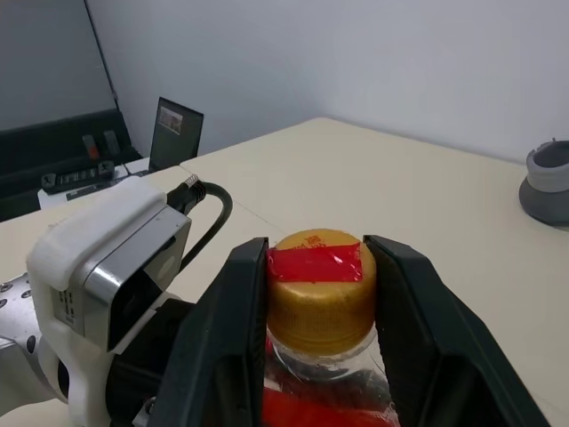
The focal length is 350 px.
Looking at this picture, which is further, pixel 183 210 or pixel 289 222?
pixel 289 222

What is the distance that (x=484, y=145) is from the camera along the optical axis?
1.996 ft

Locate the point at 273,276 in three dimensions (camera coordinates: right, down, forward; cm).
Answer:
(-0.2, 1.4, 8.4)

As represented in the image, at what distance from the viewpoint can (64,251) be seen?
0.331 feet

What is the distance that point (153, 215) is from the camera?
4.75 inches

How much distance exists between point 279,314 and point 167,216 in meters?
0.060

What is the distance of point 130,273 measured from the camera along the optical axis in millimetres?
105

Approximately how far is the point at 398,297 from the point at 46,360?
0.493 ft

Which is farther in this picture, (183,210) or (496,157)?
(496,157)

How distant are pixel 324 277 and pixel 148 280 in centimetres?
6.9

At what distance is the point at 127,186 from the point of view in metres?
0.122

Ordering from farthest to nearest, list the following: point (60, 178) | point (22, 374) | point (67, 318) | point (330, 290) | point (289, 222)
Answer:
point (60, 178), point (289, 222), point (22, 374), point (67, 318), point (330, 290)

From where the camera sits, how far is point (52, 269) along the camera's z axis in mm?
100

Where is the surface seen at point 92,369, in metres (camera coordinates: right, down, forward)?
(-0.075, 0.060, 0.137)

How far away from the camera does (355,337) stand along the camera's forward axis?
0.084m

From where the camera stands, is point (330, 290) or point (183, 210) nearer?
point (330, 290)

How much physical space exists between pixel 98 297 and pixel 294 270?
0.060 m

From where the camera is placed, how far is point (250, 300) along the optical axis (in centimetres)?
6.7

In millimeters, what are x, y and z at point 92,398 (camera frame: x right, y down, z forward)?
(-77, 74, 142)

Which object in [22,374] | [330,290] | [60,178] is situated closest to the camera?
[330,290]

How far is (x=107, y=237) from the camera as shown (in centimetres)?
10.8

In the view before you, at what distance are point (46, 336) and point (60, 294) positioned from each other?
32mm
